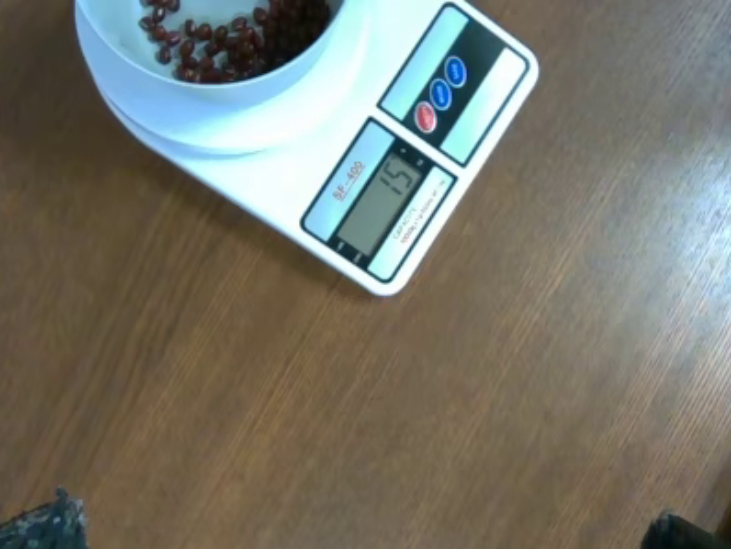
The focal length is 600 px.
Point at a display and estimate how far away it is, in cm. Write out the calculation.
Location: (397, 177)
Opposite edges: (352, 245), (407, 162)
Size in the image = √((407 - 352)² + (245 - 162)²) = 100 px
Actual size ≈ 5.2 cm
Depth = focal length × actual size / size in the image = 600 × 5.2 / 100 = 31.2 cm
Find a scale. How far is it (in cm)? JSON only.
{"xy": [348, 158], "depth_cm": 30.4}
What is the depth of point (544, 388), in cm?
32.3
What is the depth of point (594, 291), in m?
0.326
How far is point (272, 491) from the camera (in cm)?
31.8
